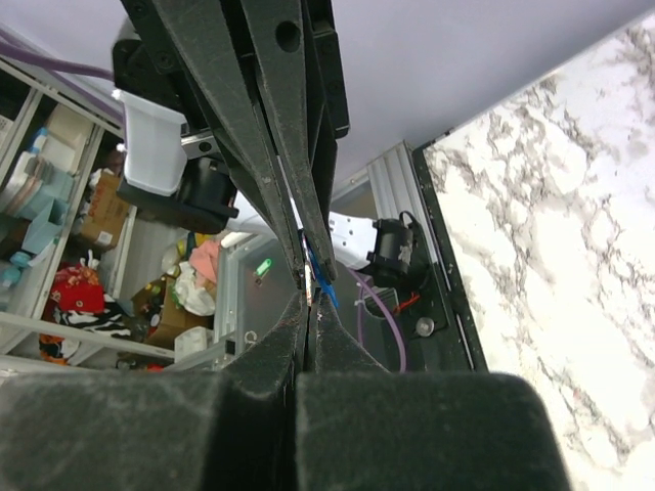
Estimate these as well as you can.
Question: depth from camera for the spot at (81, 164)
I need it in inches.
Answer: ~86.2 inches

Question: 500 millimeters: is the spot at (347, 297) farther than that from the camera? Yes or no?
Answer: yes

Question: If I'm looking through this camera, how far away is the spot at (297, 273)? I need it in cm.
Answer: ~14.1 centimeters

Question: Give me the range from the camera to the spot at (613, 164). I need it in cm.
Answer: ~53.4 centimeters

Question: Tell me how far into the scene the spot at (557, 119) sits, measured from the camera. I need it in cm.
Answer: ~61.1 centimeters

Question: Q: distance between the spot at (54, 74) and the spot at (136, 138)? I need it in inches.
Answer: ~14.4 inches

